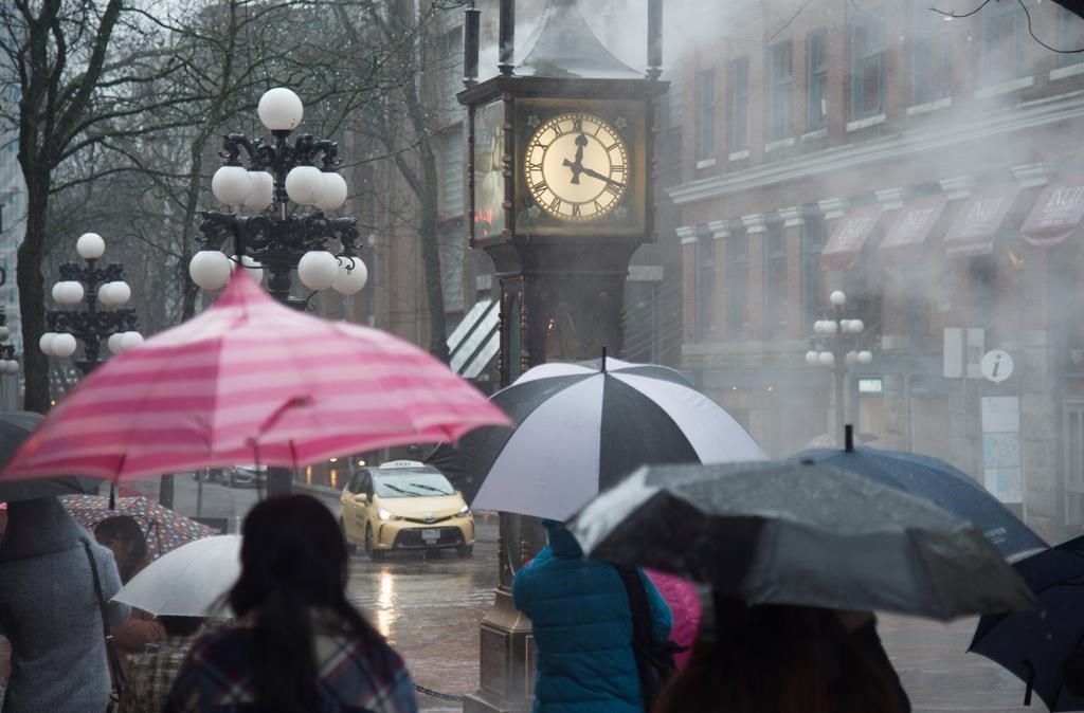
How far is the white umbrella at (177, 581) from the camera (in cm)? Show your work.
Opposite edges: (114, 600), (241, 537)
True size ~ 41.8 cm
Apparent size = sqrt((241 - 114)**2 + (600 - 537)**2) = 142 px
Focal length ~ 3150 px
Distance = focal length * true size / apparent size = 3150 * 41.8 / 142 = 927.3 cm
